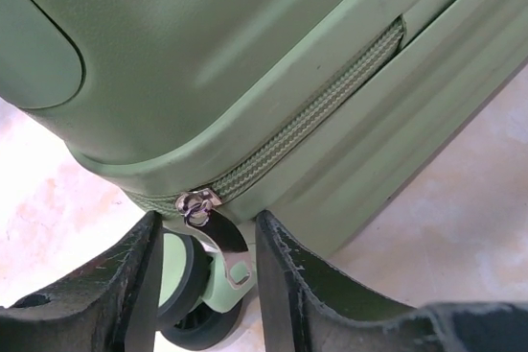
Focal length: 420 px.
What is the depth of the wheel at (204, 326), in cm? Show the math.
Real size ≈ 4.3 cm
Endpoints: (177, 345), (242, 301)
Size in the image = √((242 − 177)² + (345 − 301)²) = 78 px
Depth = focal length × real size ÷ size in the image = 420 × 4.3 ÷ 78 = 23.2 cm
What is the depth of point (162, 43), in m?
0.098
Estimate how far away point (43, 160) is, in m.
0.415
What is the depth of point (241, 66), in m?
0.113
